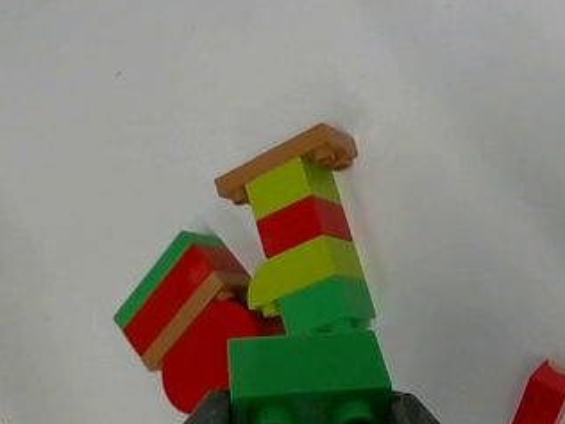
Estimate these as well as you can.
1. Of the surface at (317, 76) and the tabletop at (546, 83), which is a longer way from the camera? Answer in a sentence.
Of the surface at (317, 76) and the tabletop at (546, 83), the more remote from the camera is the surface at (317, 76).
2. I'm wondering how far the tabletop at (546, 83) is from the surface at (315, 163). Answer in a sentence.
The distance separating the surface at (315, 163) and the tabletop at (546, 83) is roughly 10.6 centimeters.
3. Estimate how far from the lens the surface at (315, 163) is. Answer in a sentence.
The surface at (315, 163) appears at a camera distance of 33.0 centimeters.
4. Depth of the stacks at (299, 235) from the viewer? Answer in a sentence.
From the look of it, the stacks at (299, 235) are 32.0 centimeters from the camera.
5. Which one is closer to the lens, the surface at (95, 140) or the surface at (542, 136), in this image? Answer in a sentence.
Between the surface at (95, 140) and the surface at (542, 136), the one more in the foreground is the surface at (542, 136).
6. Is the surface at (442, 421) less than 60 centimeters from the camera?
yes
